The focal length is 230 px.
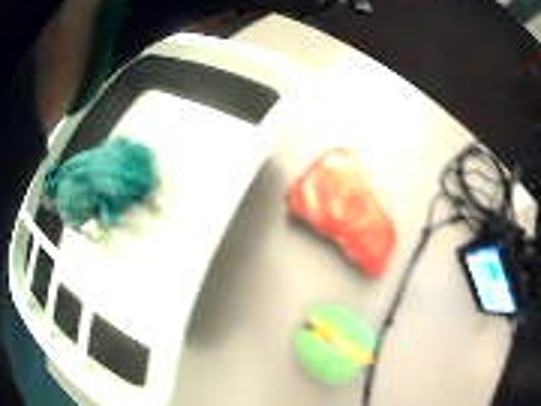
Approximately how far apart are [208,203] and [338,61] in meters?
0.42

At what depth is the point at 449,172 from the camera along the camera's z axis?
1.064ft

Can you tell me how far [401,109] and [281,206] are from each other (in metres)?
0.31

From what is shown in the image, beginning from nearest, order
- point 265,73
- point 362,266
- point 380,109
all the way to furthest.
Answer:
1. point 265,73
2. point 362,266
3. point 380,109

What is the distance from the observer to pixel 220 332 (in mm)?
264

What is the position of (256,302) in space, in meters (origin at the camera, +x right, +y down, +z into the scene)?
(-0.021, 0.124, 0.276)

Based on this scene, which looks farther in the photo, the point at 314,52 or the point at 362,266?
the point at 314,52

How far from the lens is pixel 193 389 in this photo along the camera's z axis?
0.23 m

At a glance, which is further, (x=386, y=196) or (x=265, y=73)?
(x=386, y=196)

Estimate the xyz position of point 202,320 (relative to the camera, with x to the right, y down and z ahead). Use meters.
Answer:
(-0.095, 0.145, 0.271)

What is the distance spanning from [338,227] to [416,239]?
0.14 metres

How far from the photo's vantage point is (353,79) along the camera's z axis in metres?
0.42

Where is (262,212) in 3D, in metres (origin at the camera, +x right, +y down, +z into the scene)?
(-0.011, 0.012, 0.321)

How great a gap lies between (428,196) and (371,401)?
13.12 inches

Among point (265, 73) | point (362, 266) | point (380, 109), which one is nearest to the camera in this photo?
point (265, 73)

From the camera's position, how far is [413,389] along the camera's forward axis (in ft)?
0.68

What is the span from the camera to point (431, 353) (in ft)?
0.73

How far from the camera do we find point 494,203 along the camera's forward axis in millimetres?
297

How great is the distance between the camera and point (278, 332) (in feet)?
0.85

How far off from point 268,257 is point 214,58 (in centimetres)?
23.2

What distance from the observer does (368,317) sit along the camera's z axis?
0.841ft

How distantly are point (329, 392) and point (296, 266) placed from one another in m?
0.18

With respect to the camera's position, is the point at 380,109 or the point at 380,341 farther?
the point at 380,109
